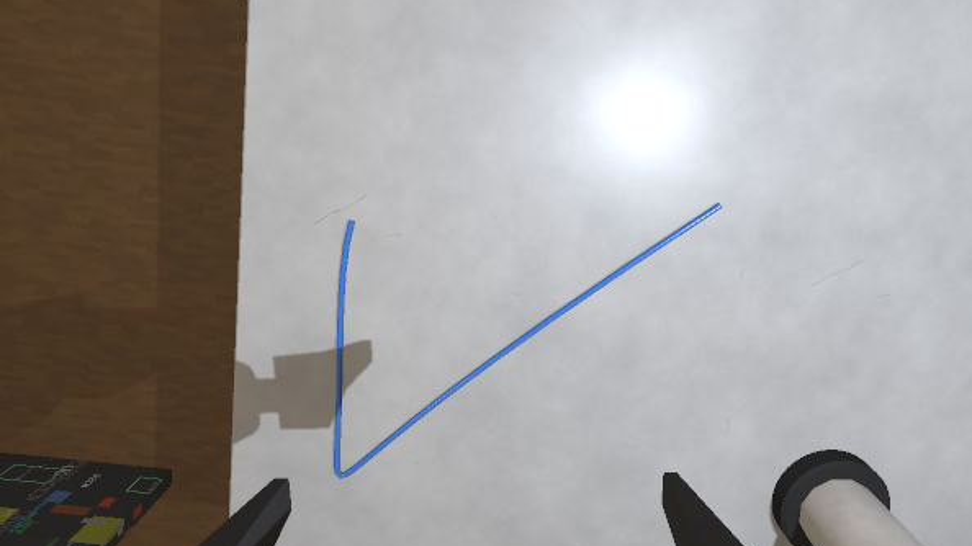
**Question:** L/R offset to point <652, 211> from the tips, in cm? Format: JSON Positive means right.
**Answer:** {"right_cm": 11.4}

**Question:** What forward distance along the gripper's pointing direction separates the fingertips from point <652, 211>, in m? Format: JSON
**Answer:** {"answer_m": 0.299}

